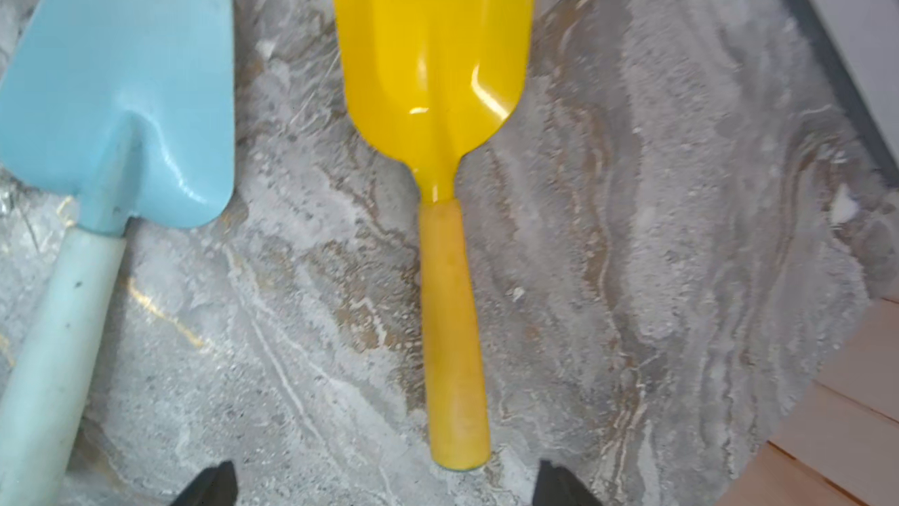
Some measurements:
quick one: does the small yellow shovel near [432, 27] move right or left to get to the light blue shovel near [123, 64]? left
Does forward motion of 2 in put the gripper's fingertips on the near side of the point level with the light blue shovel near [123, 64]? yes
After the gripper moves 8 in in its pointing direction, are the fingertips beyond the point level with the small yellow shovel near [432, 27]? yes
